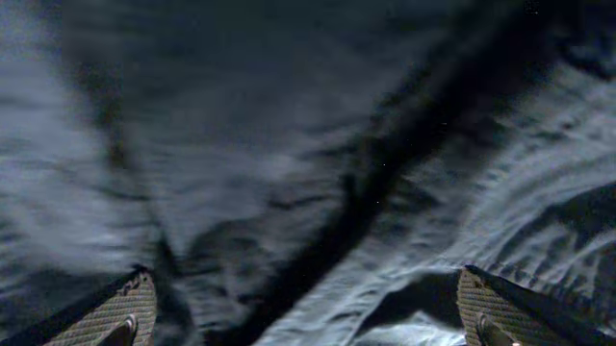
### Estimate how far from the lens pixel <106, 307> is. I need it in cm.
7.2 cm

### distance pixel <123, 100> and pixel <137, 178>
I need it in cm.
2.0 cm

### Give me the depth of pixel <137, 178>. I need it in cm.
7.1 cm

